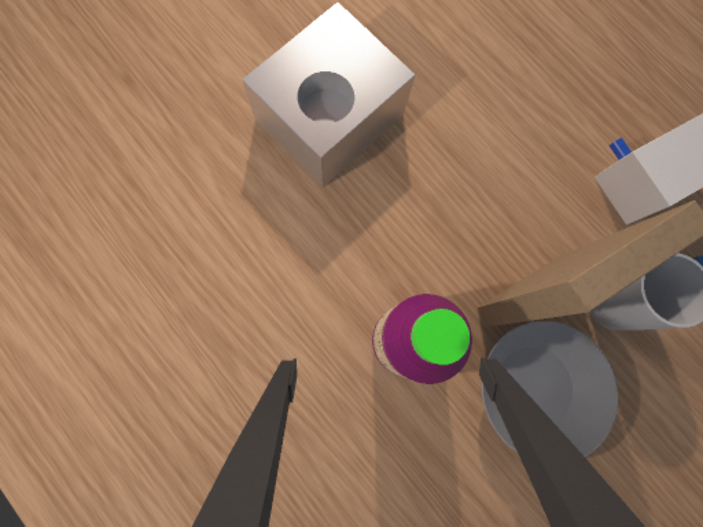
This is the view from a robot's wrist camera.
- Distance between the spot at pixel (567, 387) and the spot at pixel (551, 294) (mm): 148 millimeters
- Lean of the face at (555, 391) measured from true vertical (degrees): 90 deg
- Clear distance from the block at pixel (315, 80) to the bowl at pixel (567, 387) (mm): 188 millimeters
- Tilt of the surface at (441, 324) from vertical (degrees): 90 deg
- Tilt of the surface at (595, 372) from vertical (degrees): 36 deg
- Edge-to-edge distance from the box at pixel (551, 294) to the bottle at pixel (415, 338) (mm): 38 millimeters
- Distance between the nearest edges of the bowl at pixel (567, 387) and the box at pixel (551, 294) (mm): 7 millimeters
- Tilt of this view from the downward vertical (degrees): 11 deg
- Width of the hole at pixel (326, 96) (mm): 43 millimeters
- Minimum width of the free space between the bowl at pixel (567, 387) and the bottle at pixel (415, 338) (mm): 29 millimeters
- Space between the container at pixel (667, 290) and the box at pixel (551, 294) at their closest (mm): 15 millimeters
